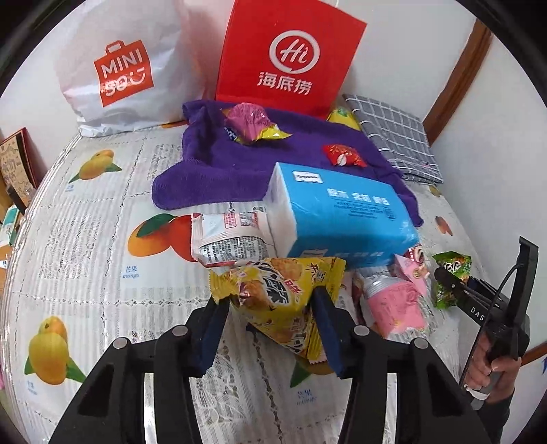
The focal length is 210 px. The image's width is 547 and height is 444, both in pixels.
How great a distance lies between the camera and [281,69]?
10.50 inches

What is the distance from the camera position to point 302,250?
0.16m

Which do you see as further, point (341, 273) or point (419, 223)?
point (419, 223)

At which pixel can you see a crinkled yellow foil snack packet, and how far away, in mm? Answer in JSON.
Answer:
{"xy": [277, 301], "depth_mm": 99}

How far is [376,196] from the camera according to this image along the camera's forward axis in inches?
7.60

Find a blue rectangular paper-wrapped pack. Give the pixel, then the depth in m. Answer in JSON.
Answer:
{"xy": [342, 218], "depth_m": 0.161}

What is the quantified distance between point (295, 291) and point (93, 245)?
0.19 meters

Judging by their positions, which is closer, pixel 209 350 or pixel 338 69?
pixel 209 350

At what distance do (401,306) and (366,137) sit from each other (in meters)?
0.36

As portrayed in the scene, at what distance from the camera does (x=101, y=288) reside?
0.13 meters

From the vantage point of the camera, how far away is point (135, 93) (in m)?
0.20

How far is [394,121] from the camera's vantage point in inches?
16.88

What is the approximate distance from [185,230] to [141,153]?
0.499 ft

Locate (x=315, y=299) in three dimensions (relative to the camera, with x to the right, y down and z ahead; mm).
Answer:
(24, 33, 106)

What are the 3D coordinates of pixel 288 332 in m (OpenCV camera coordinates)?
(0.011, 0.055, 0.113)

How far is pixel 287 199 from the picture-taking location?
16.2cm

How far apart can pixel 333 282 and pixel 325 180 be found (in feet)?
0.32

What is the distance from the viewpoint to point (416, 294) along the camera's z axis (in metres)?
0.16

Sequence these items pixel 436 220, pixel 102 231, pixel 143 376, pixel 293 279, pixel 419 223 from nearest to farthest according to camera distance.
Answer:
pixel 143 376 < pixel 293 279 < pixel 102 231 < pixel 419 223 < pixel 436 220
